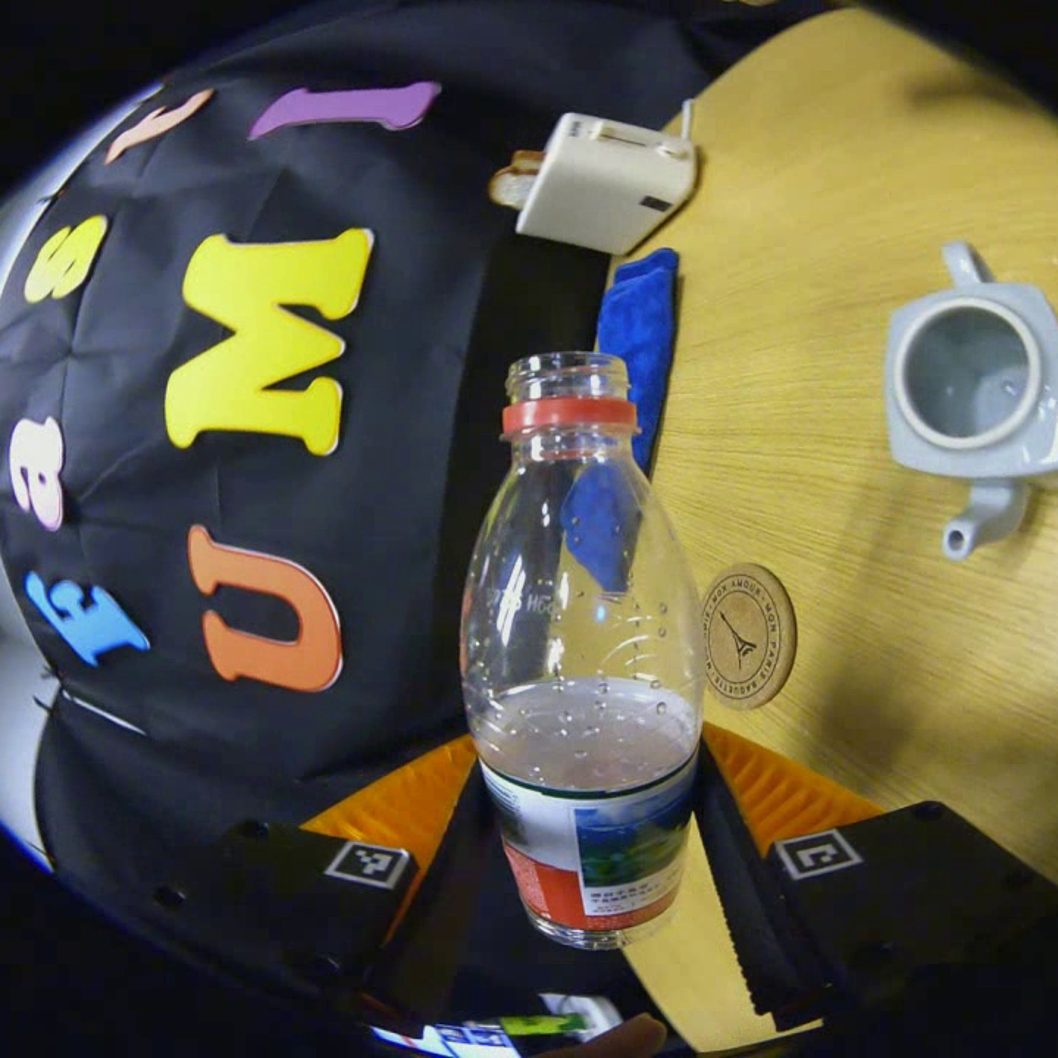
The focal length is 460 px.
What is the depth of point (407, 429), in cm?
53.7
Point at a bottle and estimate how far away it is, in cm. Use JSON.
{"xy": [581, 612], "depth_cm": 9.1}
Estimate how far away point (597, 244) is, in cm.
45.1
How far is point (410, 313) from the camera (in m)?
0.490
